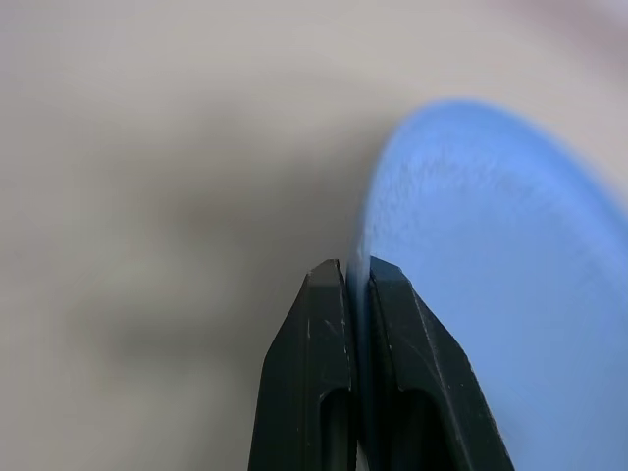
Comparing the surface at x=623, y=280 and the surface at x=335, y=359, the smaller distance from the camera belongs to the surface at x=335, y=359.
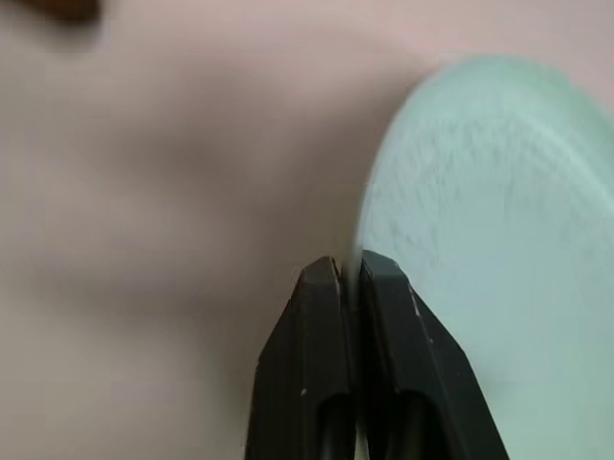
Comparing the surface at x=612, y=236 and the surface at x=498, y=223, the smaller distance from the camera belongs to the surface at x=498, y=223.
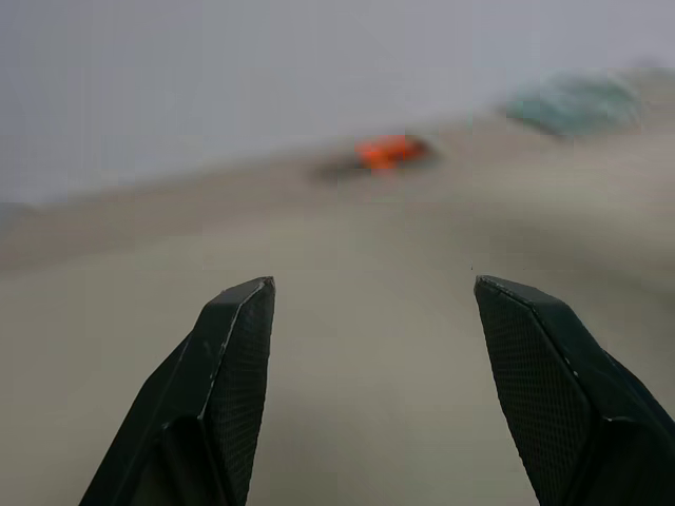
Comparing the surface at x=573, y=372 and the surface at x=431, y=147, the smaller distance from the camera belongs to the surface at x=573, y=372.
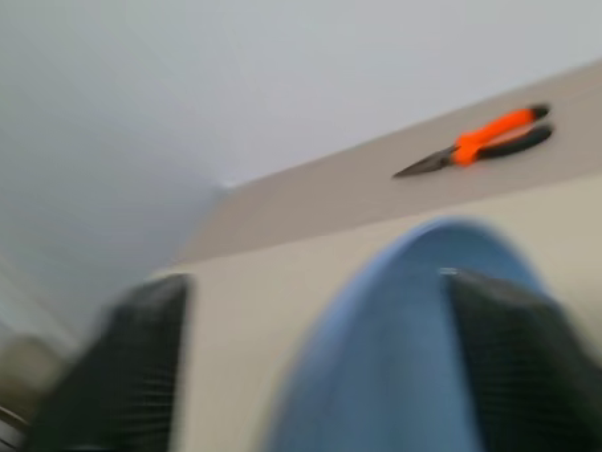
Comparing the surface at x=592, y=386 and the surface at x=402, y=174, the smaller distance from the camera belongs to the surface at x=592, y=386.
